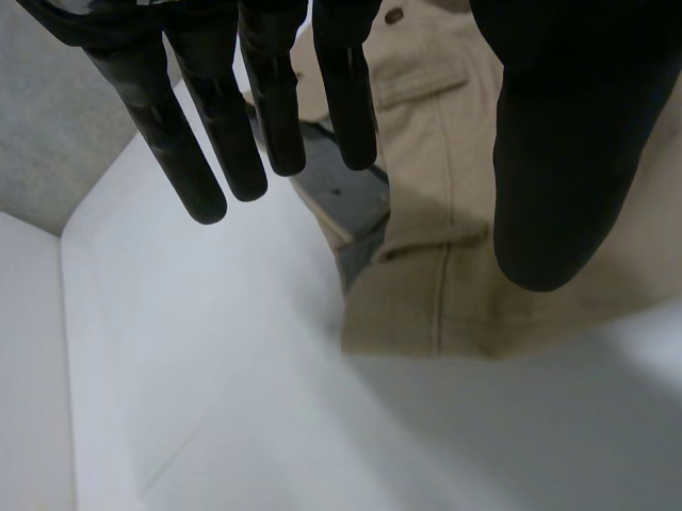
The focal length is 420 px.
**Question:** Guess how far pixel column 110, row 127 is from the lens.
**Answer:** 63.9 cm.

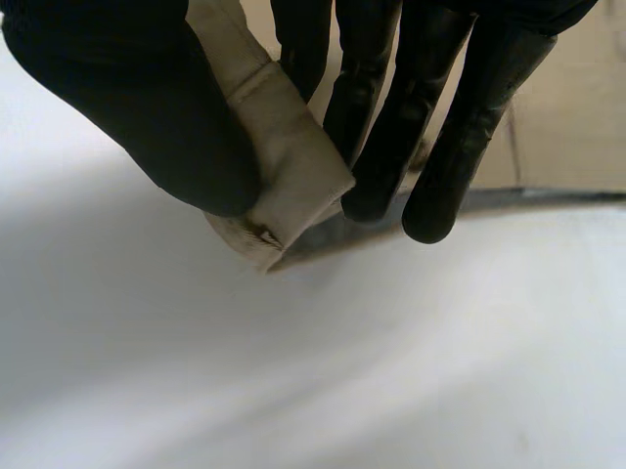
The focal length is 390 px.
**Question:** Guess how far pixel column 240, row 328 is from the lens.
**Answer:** 34.8 cm.

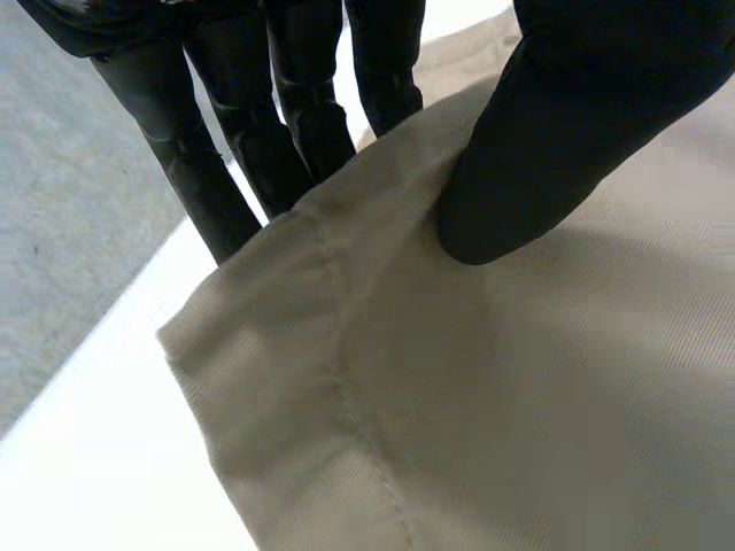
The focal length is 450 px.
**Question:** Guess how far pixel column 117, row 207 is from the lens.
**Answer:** 54.1 cm.

